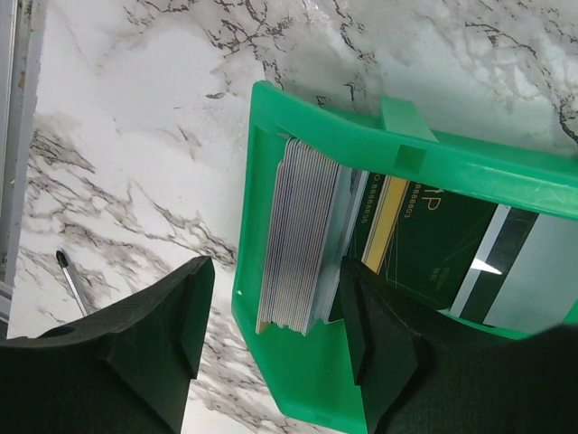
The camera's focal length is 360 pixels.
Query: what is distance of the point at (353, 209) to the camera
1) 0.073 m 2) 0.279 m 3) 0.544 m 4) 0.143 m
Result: 4)
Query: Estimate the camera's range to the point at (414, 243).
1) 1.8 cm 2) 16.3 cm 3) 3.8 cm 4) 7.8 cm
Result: 2)
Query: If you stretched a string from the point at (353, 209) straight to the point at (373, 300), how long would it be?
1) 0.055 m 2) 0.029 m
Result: 1)
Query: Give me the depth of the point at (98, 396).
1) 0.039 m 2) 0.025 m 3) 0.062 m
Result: 3)
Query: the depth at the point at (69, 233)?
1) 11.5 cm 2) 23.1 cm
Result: 2)
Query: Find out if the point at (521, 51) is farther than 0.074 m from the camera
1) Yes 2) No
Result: 1)
